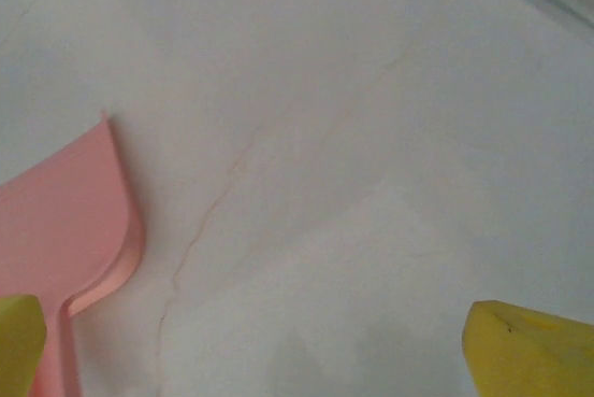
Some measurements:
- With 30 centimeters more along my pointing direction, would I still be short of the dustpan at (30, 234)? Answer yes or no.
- No
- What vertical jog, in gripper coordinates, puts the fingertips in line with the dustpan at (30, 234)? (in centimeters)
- 9.8 centimeters down
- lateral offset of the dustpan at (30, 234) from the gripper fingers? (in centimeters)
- 15.4 centimeters left
